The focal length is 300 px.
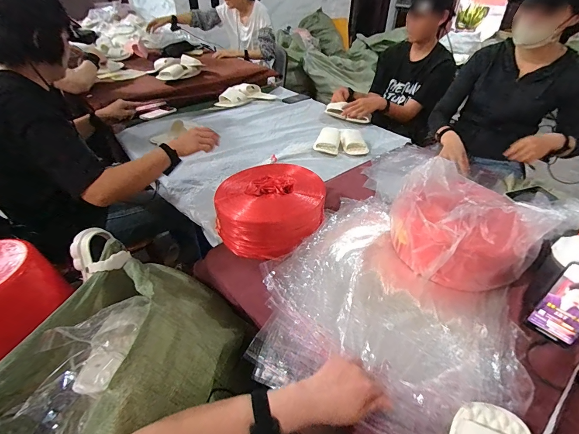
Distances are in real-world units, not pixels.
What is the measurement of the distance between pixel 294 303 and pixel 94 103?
1395mm

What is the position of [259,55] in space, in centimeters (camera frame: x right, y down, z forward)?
(-22.2, -120.3, 221.6)

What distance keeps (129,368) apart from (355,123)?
4.526 feet

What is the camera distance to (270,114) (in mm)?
1511

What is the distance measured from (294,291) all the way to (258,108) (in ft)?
3.91

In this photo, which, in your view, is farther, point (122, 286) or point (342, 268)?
point (122, 286)

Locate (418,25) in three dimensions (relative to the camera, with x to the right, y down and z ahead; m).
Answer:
(0.692, -1.025, 1.599)

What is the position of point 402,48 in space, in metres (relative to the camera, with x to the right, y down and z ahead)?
(0.652, -0.971, 1.715)

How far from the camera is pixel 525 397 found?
47.5 centimetres

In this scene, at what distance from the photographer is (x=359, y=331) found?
566 mm

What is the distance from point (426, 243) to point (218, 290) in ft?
1.60

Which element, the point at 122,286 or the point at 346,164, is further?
the point at 346,164

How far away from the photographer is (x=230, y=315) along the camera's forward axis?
2.336 feet

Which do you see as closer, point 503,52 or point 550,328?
point 550,328

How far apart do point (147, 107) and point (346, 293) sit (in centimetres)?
134.2

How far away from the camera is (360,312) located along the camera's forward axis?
23.28 inches

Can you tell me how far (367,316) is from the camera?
587 millimetres

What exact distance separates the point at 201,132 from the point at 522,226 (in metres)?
0.85

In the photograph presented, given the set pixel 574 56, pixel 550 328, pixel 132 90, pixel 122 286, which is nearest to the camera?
pixel 550 328

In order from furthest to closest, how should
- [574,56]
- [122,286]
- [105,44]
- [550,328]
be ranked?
[105,44], [574,56], [122,286], [550,328]

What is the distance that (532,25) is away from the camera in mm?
1007

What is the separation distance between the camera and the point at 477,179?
1061mm

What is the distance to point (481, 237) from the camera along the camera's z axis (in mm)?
579
